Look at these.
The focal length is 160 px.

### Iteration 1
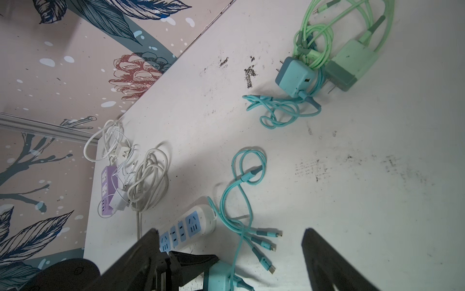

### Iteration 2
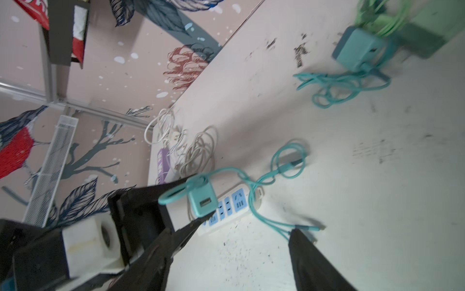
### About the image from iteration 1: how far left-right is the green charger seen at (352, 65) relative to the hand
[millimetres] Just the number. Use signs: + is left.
-153

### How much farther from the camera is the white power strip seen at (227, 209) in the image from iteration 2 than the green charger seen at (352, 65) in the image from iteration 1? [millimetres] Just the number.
137

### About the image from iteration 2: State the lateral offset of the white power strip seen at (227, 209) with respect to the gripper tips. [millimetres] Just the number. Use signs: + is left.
7

